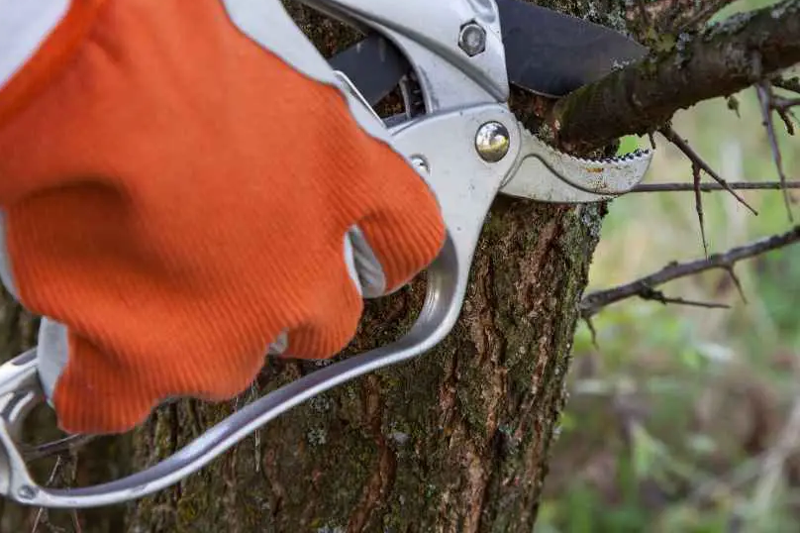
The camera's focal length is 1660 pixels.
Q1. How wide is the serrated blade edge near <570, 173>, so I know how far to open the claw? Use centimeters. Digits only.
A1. 1.2

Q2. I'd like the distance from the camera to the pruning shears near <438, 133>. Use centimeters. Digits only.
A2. 42.1

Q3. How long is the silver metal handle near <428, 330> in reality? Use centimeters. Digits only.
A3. 15.2

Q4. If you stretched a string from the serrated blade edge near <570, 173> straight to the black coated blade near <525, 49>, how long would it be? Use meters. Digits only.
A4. 0.036

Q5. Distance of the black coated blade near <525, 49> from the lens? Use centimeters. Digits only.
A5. 43.6

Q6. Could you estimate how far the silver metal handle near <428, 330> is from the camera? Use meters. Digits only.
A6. 0.417

